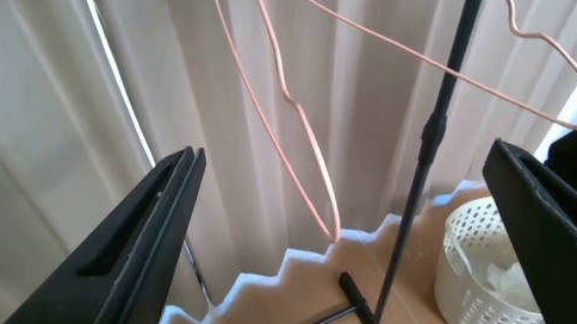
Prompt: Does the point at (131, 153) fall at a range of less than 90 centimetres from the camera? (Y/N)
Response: Y

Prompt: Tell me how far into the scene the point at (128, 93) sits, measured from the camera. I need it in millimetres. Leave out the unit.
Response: 659

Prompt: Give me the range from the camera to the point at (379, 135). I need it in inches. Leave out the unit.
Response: 42.8

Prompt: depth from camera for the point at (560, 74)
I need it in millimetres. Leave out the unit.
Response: 1228

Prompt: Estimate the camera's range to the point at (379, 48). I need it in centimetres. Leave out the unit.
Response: 89.0

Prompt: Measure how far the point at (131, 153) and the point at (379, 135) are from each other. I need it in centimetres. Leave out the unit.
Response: 65.0

